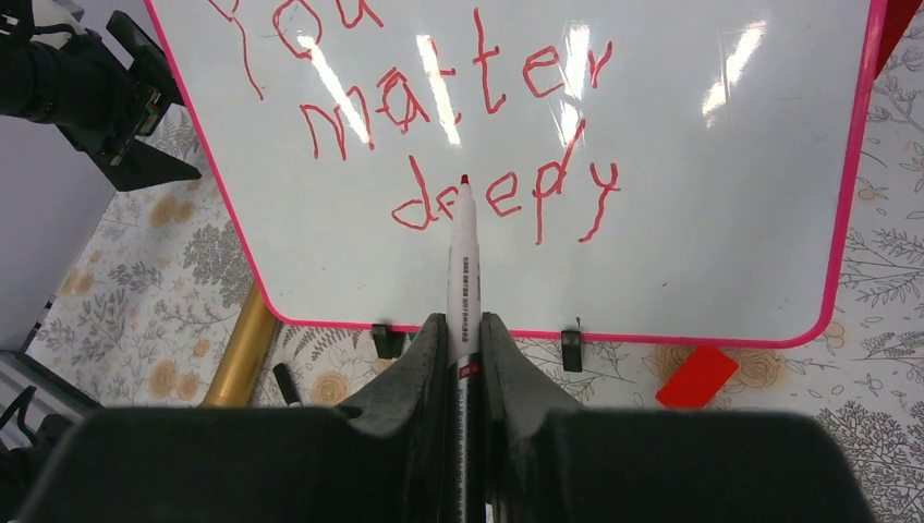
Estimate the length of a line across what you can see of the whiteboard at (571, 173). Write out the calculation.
Actual span ≈ 41.8 cm
Opposite edges: (216, 173), (854, 173)
Apparent span = 854 - 216 = 638 px
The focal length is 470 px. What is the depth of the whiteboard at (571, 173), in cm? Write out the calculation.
Distance from the camera = focal length · actual span / apparent span = 470 · 41.8 / 638 = 30.8 cm
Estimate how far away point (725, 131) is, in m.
0.242
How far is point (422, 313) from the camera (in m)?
0.371
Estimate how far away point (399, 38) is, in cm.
27.6
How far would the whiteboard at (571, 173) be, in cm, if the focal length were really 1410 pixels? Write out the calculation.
Distance from the camera = focal length · actual span / apparent span = 1410 · 41.8 / 638 = 92.4 cm
